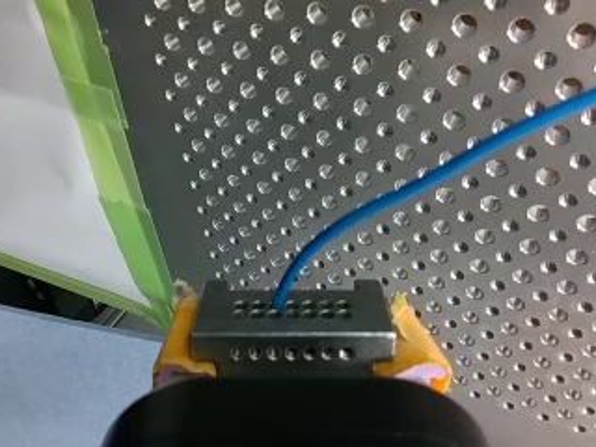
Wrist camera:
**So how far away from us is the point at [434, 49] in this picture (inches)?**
8.9 inches

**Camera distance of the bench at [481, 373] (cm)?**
33.8 centimetres

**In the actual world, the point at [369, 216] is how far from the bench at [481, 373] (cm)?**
12.5 centimetres

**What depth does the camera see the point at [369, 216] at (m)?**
0.297 metres

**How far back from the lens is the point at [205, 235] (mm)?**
372 millimetres

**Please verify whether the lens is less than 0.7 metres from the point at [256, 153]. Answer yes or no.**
yes

